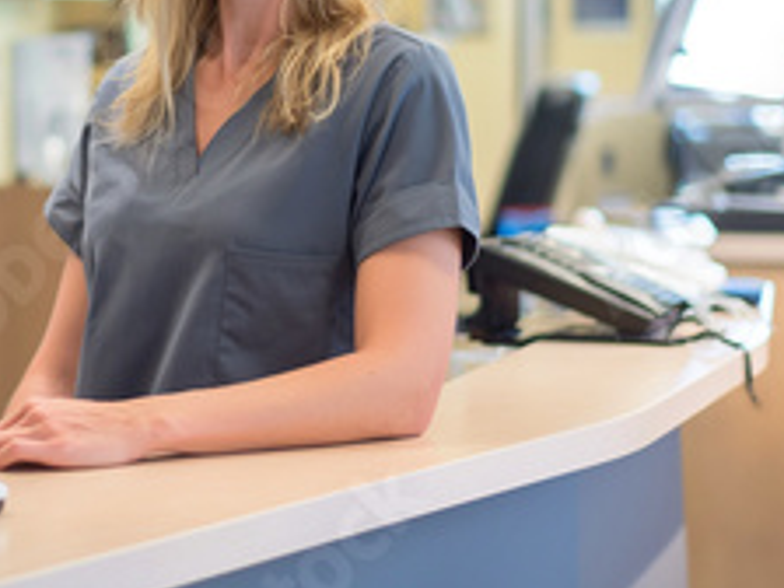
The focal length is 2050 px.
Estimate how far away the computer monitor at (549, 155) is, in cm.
405.1
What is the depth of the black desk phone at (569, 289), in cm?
259.5
